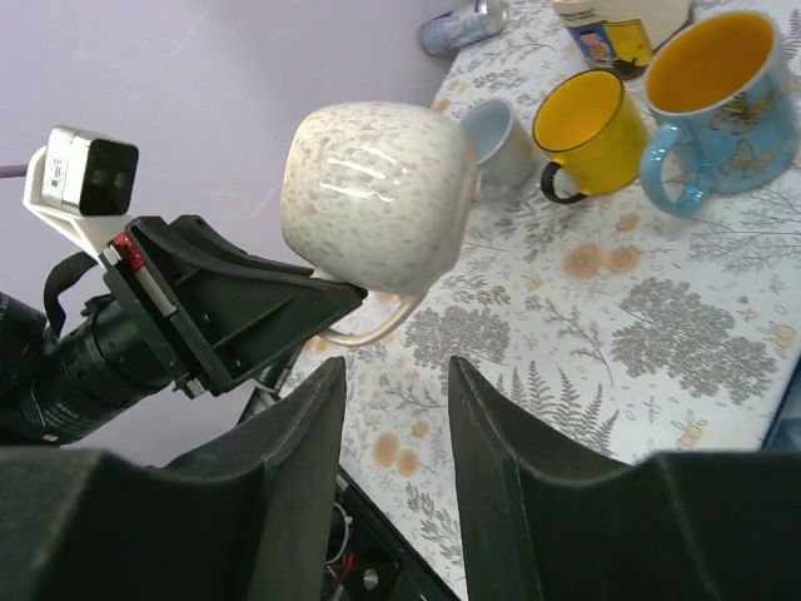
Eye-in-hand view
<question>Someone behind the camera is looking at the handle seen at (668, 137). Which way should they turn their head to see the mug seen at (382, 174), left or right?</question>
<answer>Left</answer>
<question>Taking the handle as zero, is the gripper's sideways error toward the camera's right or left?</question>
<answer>Left</answer>
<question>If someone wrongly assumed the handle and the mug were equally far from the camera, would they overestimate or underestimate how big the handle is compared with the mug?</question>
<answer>Underestimate</answer>
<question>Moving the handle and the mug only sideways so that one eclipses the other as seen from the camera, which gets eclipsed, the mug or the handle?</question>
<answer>The handle</answer>
